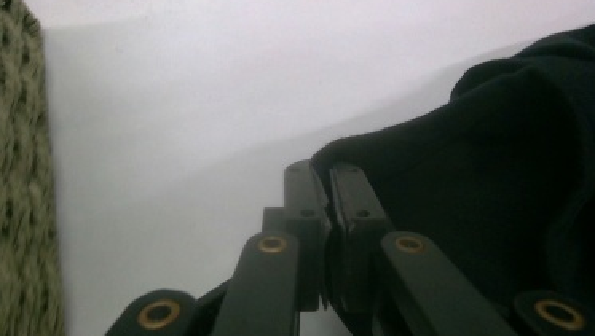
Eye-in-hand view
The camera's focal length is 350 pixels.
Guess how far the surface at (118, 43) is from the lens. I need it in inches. about 6.8 inches
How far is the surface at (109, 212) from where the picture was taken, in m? about 0.133 metres
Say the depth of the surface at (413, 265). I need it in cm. about 6.5 centimetres
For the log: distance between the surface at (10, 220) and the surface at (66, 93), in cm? about 7.8 centimetres
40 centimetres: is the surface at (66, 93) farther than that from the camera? no
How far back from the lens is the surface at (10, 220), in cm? about 10.1 centimetres
